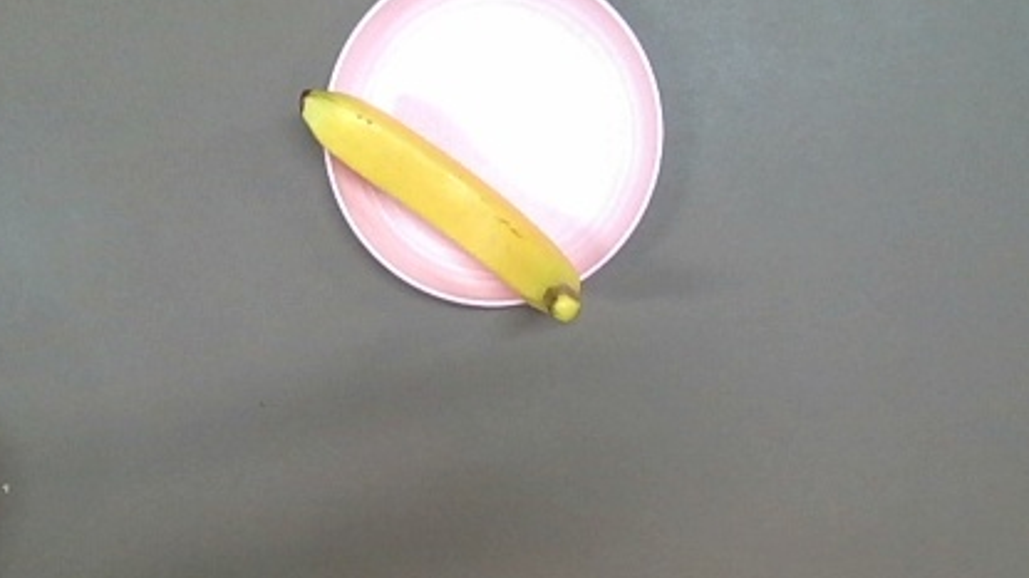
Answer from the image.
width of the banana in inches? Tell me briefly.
Close to 1.4 inches.
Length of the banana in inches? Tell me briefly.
My estimate is 7.4 inches.
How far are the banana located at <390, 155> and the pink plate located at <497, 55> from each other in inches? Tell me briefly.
Somewhere around 3.6 inches.
